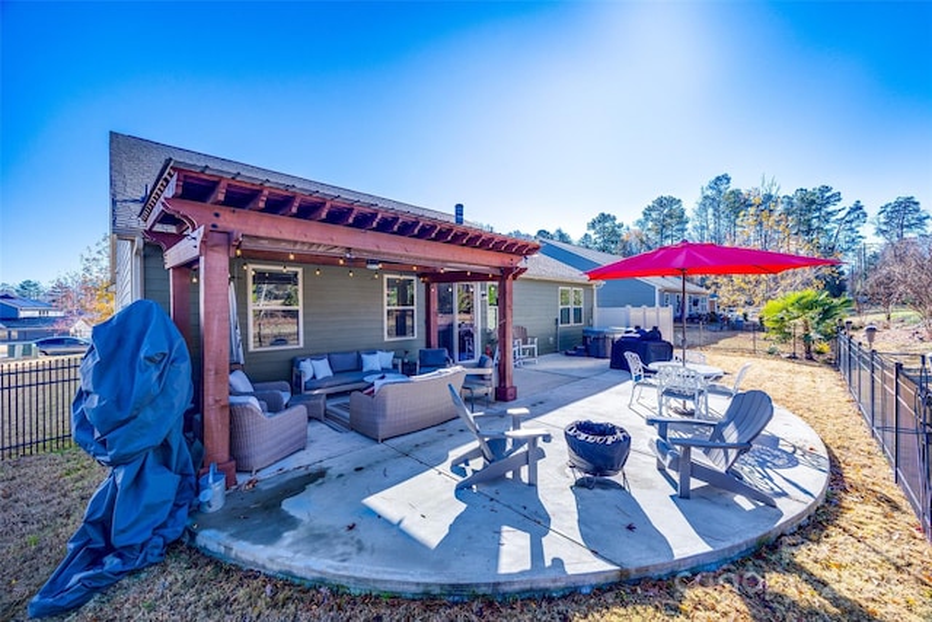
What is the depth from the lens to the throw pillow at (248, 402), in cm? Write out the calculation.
Edges: (228, 397), (261, 405)
Physical span across the view ≈ 37.3 cm
Apparent span = √((261 - 228)² + (405 - 397)²) = 34 px
Focal length ≈ 370 px
Depth = focal length · physical span / apparent span = 370 · 37.3 / 34 = 405.9 cm
